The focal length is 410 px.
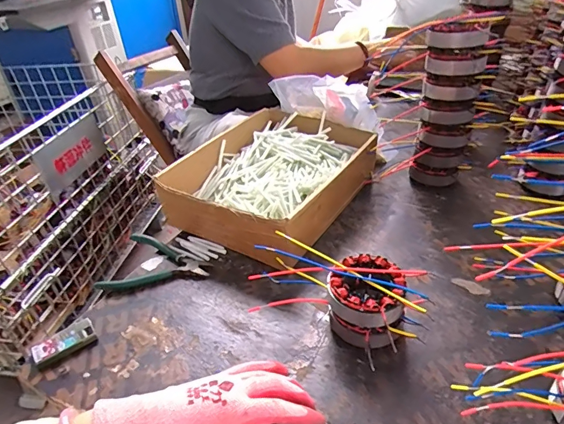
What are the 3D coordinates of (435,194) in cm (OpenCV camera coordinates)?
(26.8, -3.1, 70.7)

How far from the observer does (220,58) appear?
1019 mm

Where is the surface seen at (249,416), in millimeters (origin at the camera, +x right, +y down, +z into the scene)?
(-27, 167, 333)

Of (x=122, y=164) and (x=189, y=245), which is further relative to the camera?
(x=122, y=164)

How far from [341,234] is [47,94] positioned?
4.142ft

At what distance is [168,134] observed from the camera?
3.886 feet

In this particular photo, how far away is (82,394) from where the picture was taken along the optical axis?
437 mm

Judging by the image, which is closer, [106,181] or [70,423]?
[70,423]

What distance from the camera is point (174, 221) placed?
0.666 metres

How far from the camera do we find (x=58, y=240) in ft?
3.409

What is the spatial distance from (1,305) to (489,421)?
102.7cm

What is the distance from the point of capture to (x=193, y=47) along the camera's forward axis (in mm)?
1043

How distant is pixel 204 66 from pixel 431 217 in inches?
27.40

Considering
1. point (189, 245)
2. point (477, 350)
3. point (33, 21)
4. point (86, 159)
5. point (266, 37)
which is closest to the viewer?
point (477, 350)

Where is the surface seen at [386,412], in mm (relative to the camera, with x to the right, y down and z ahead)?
(105, 200, 401)

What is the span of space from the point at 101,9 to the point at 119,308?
1609mm

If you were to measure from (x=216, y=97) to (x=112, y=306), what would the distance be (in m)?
0.666

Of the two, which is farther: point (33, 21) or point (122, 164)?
point (33, 21)

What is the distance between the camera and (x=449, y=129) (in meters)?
0.662

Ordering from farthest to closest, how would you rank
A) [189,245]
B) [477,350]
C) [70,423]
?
1. [189,245]
2. [477,350]
3. [70,423]

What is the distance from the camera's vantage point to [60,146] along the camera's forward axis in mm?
1042

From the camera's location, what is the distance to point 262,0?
3.053 ft

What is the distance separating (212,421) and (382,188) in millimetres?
516
